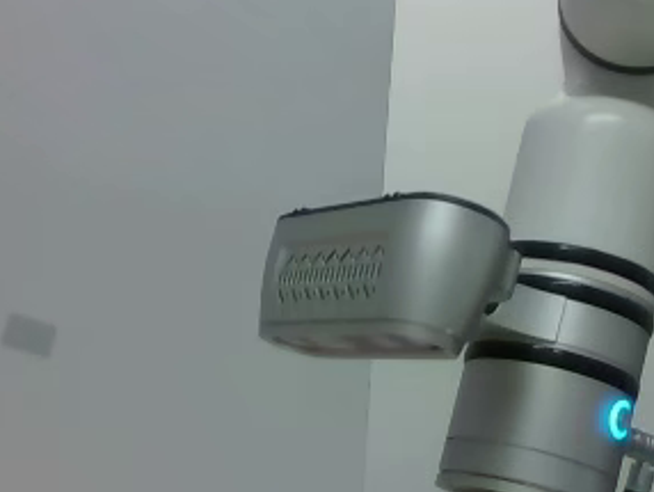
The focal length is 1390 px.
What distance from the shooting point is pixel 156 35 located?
80.5cm

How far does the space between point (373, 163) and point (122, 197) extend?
14.6cm

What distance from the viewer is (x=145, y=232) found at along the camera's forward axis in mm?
802

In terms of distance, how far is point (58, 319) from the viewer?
803 millimetres

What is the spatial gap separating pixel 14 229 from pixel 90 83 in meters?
0.10

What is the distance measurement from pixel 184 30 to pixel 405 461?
6.314 feet

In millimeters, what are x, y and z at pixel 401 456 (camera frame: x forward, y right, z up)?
(2640, 142, -401)

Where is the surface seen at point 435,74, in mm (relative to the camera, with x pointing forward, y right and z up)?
(2484, 190, 301)

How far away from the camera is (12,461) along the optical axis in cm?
80.1

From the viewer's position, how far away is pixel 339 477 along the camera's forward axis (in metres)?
0.79

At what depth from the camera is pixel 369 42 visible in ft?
2.63

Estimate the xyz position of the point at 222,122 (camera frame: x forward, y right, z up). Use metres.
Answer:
(0.802, -0.060, 0.071)

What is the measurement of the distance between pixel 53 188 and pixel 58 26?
0.307 ft

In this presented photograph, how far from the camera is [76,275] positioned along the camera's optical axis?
2.635 feet

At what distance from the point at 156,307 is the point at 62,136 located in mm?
114

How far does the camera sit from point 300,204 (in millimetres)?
799

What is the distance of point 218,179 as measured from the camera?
801 millimetres

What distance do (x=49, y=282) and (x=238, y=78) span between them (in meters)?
0.16
